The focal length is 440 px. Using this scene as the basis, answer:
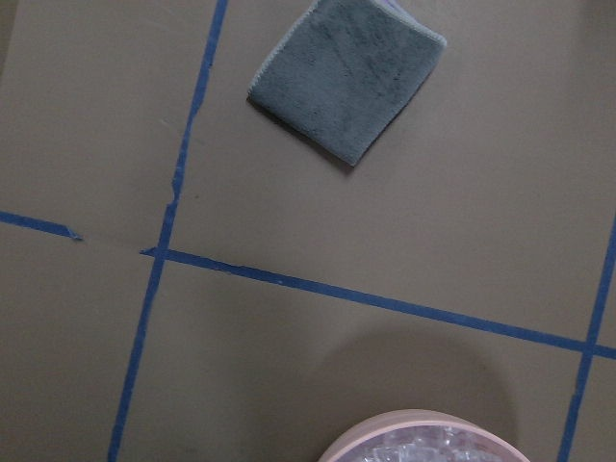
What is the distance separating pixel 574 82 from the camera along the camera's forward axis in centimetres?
40.9

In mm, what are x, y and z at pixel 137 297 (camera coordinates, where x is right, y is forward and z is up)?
(-158, 409, -63)

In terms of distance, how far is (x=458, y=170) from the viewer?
40.9 centimetres

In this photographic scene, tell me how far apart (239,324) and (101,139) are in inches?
8.39

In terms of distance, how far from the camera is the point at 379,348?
409mm

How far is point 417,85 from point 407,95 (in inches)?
0.51

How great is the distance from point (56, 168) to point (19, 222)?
0.060 meters

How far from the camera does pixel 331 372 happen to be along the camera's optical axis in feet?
1.341

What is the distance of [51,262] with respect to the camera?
41.0 cm

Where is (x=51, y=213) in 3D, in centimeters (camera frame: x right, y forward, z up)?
(-23.8, 41.0, 1.5)

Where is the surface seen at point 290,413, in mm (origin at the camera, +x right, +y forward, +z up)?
(-17, 408, -169)

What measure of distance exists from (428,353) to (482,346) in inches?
1.96

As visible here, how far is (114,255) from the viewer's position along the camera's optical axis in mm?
410

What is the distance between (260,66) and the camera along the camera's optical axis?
410 millimetres

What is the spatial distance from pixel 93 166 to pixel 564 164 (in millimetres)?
433

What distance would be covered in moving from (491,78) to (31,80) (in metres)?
0.425

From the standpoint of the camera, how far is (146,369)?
409mm

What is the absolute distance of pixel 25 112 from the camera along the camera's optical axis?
411 mm
